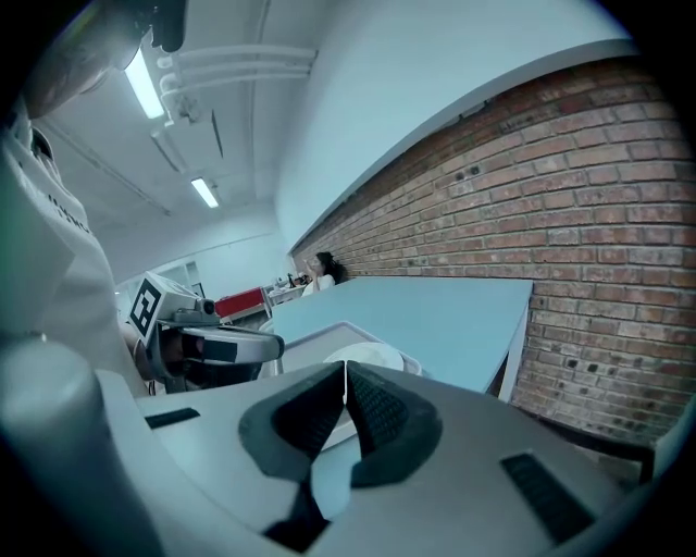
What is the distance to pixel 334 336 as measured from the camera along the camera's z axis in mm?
461

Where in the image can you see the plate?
[370, 354]

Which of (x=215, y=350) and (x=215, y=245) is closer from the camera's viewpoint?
(x=215, y=350)

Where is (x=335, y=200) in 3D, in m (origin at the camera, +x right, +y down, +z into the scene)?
(-0.102, -0.662, 1.298)

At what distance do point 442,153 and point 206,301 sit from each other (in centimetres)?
95.0

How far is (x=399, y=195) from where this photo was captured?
88.1 cm

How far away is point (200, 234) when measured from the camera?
360.6 centimetres

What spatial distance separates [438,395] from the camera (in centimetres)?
6.4

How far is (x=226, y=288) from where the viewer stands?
12.907ft

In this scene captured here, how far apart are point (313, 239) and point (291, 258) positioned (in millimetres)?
2277

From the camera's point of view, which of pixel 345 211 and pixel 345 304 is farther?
pixel 345 211

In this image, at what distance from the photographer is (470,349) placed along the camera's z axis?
0.269 meters

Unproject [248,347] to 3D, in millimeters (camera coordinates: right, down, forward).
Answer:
(-93, 64, 134)

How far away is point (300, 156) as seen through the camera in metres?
1.646

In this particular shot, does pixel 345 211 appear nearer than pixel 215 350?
No

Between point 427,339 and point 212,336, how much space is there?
0.397 metres

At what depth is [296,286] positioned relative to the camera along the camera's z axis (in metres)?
2.026

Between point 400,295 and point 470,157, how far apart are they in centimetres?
66.8
